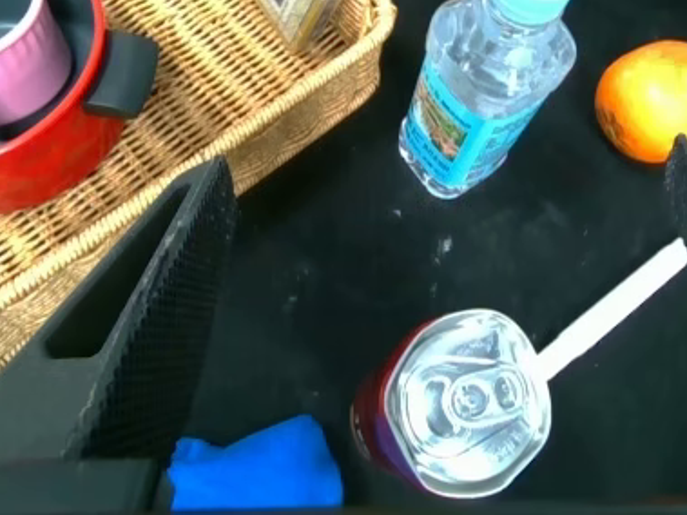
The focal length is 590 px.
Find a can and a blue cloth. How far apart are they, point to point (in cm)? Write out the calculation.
Can: at (452, 405), depth ≈ 17.6 cm
Blue cloth: at (274, 470), depth ≈ 25.4 cm
Offset across the image ≈ 9.1 cm
Depth offset = 25.4 − 17.6 = 7.8 cm
Distance = √(offset across the image² + depth offset²) = √(9.1² + 7.8²) = 12.0 cm
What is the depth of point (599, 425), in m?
0.326
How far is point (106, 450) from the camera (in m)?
0.070
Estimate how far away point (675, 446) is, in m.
0.328
